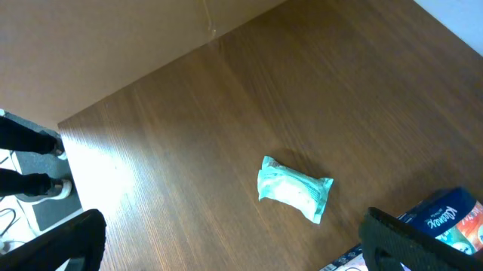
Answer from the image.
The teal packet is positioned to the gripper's right.
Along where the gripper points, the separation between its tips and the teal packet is 0.244 meters.
